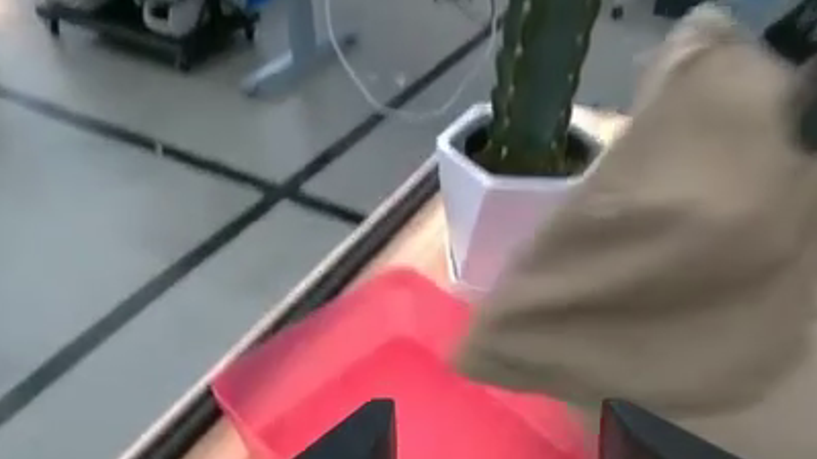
Question: gripper left or right of the hanging hat at pixel (680, 251)?
A: right
B: left
Answer: B

Question: After the gripper moves 0.07 m in its pointing direction, are the fingertips short of the point level with the hanging hat at pixel (680, 251)?
A: Yes
B: No
Answer: A

